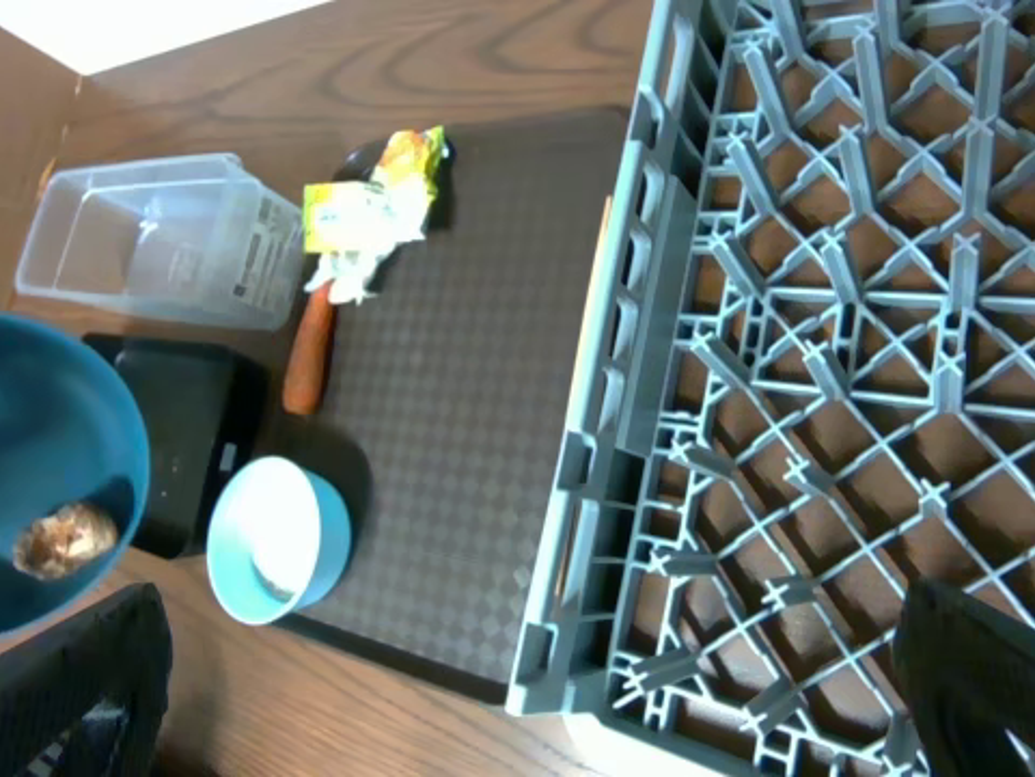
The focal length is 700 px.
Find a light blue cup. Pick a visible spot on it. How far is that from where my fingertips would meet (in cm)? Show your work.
Where the fingertips would meet: pixel (539, 642), depth: about 9.5 cm
Light blue cup: pixel (281, 516), depth: about 55.6 cm
Forward = object depth - fingertip depth = 55.6 - 9.5 = 46.1 cm
Right of the fingertips: about -20.6 cm
Down from the fingertips: about 7.0 cm
Straight-line distance = sqrt(forward^2 + right^2 + down^2) = sqrt(46.1^2 + (-20.6)^2 + 7.0^2) = 51.0 cm
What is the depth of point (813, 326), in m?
0.388
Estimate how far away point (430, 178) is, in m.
0.551
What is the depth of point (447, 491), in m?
0.499
